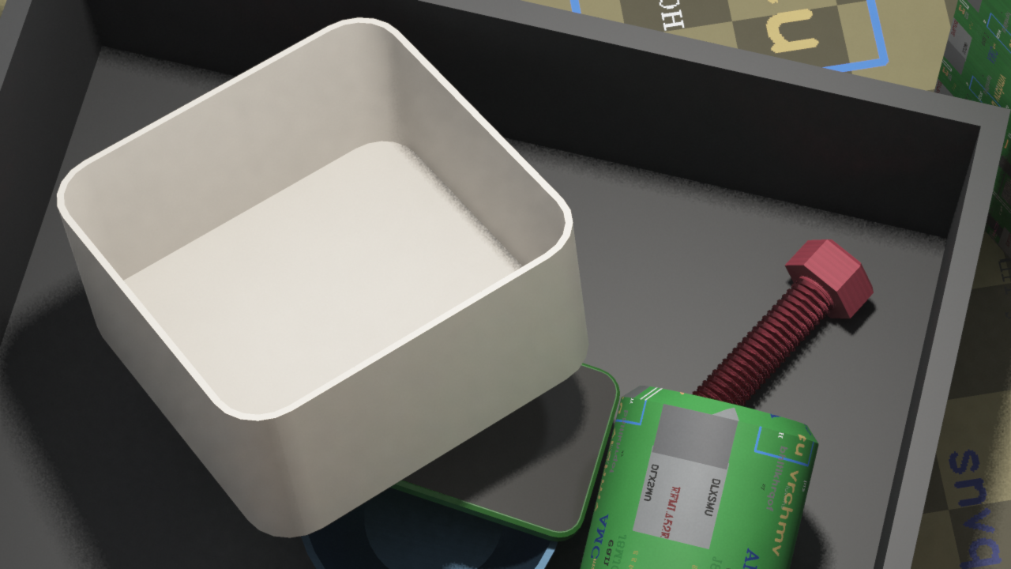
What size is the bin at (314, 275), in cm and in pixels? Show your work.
Real size ≈ 17.5 cm
Edges: (139, 383), (517, 152)
Apparent size = √((517 − 139)² + (383 − 152)²) = 443 px
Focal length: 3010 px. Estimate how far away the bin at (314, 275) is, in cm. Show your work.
Distance = focal length × real size ÷ apparent size = 3010 × 17.5 ÷ 443 = 118.9 cm
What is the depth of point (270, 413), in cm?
108.8
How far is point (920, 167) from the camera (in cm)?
123.4
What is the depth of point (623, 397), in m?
1.179
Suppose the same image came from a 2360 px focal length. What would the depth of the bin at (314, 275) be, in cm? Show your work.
Distance = focal length × real size ÷ apparent size = 2360 × 17.5 ÷ 443 = 93.2 cm
